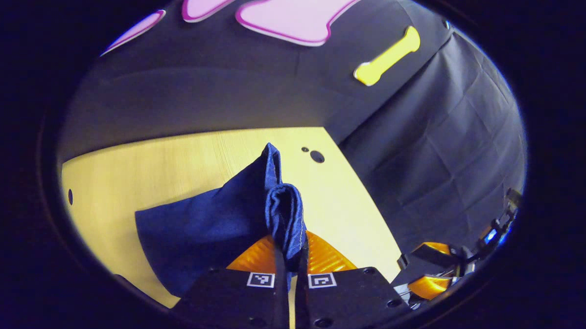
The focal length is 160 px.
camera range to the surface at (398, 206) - 62.4 centimeters.
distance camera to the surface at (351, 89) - 33.8 centimeters.
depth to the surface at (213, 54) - 13.1 centimeters.
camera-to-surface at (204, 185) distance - 27.8 centimeters.
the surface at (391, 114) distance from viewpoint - 54.1 centimeters.
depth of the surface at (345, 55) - 21.1 centimeters.
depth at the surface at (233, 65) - 16.5 centimeters.
